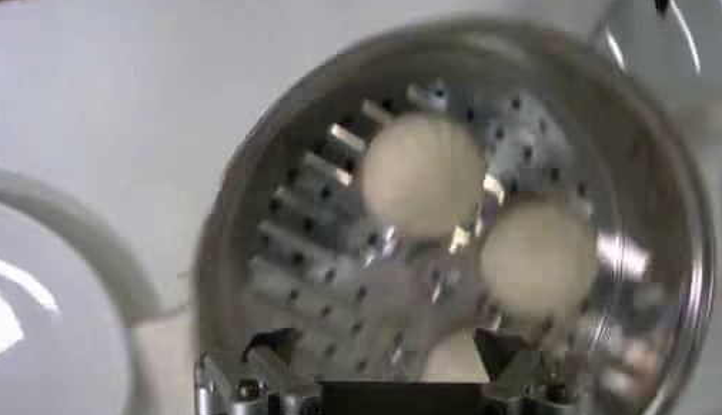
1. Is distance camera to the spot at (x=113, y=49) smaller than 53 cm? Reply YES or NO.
YES
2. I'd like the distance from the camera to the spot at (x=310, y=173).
~30.1 cm
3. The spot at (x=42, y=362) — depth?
~42.2 cm
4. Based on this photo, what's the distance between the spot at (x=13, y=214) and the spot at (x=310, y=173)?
~27.3 cm
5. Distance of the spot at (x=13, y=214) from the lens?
~38.8 cm
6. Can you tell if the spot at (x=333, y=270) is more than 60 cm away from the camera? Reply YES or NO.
NO
